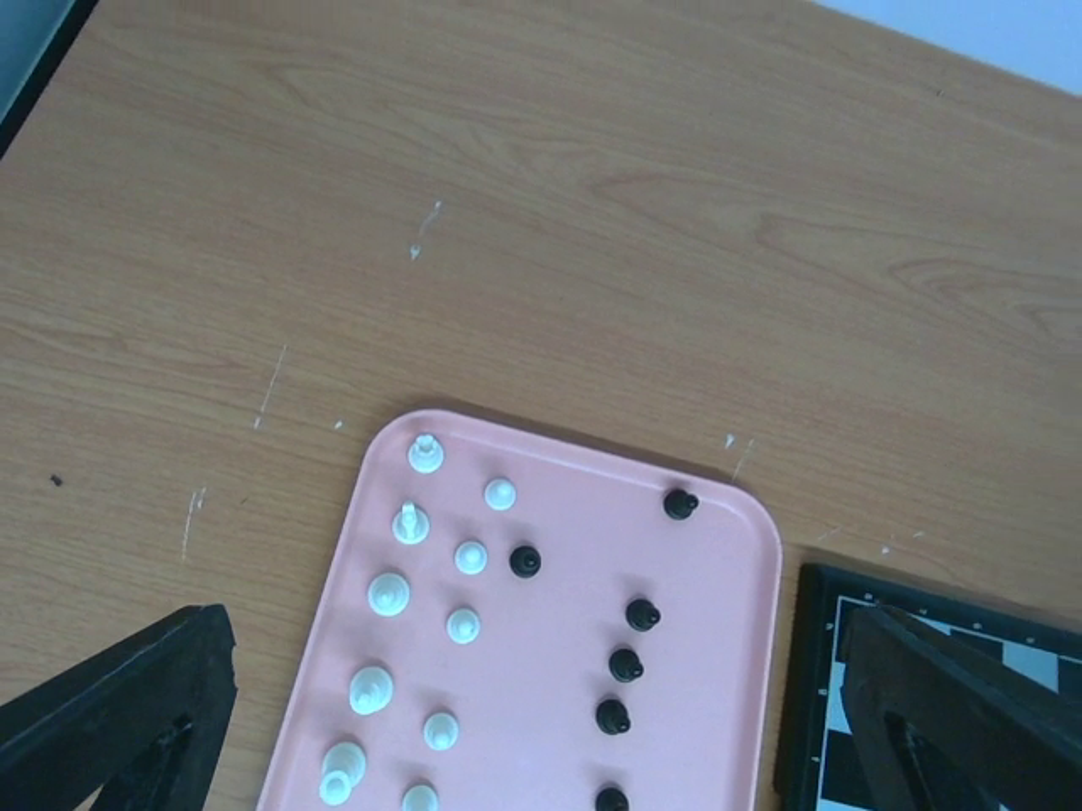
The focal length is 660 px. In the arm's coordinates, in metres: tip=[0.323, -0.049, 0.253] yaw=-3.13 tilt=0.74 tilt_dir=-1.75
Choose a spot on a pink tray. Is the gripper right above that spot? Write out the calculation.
Pink tray: pixel (524, 688)
Spot straight below the gripper: (456, 620)
Gap right in the picture: about 0.035 m
Gap up in the picture: about -0.031 m
Picture right, in the arm's axes = (cos(yaw), sin(yaw)) = (cos(-3.13), sin(-3.13)) = (-1.000, -0.012)
Picture up, in the arm's axes = (-sin(yaw), cos(yaw)) = (0.012, -1.000)
Move = gap right * picture right + gap up * picture up = 0.035 * (-1.000, -0.012) + (-0.031) * (0.012, -1.000) = (-0.035, 0.031) m
Target = tip + move = (0.323, -0.049) + (-0.035, 0.031) = (0.288, -0.018) m
Distance to move = sqrt((-0.035)^2 + 0.031^2) = 0.047 m
Lined up (within 0.02 m)? 0.047 >= 0.02, so no
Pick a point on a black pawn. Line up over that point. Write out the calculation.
Black pawn: pixel (644, 615)
Spot straight below the gripper: (456, 620)
Gap right in the picture: about 0.092 m
Gap up in the picture: about 0.002 m
Picture right, in the arm's axes = (cos(yaw), sin(yaw)) = (cos(-3.13), sin(-3.13)) = (-1.000, -0.012)
Picture up, in the arm's axes = (-sin(yaw), cos(yaw)) = (0.012, -1.000)
Move = gap right * picture right + gap up * picture up = 0.092 * (-1.000, -0.012) + 0.002 * (0.012, -1.000) = (-0.092, -0.003) m
Target = tip + move = (0.323, -0.049) + (-0.092, -0.003) = (0.231, -0.052) m
Distance to move = sqrt((-0.092)^2 + (-0.003)^2) = 0.092 m
Lined up already (within 0.02 m)? 0.092 >= 0.02, so no
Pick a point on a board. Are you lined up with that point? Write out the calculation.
Board: pixel (817, 776)
Spot straight below the gripper: (456, 620)
Gap right in the picture: about 0.174 m
Gap up in the picture: about -0.073 m
Picture right, in the arm's axes = (cos(yaw), sin(yaw)) = (cos(-3.13), sin(-3.13)) = (-1.000, -0.012)
Picture up, in the arm's axes = (-sin(yaw), cos(yaw)) = (0.012, -1.000)
Move = gap right * picture right + gap up * picture up = 0.174 * (-1.000, -0.012) + (-0.073) * (0.012, -1.000) = (-0.175, 0.071) m
Target = tip + move = (0.323, -0.049) + (-0.175, 0.071) = (0.148, 0.022) m
Distance to move = sqrt((-0.175)^2 + 0.071^2) = 0.189 m
Lined up (within 0.02 m)? 0.189 >= 0.02, so no
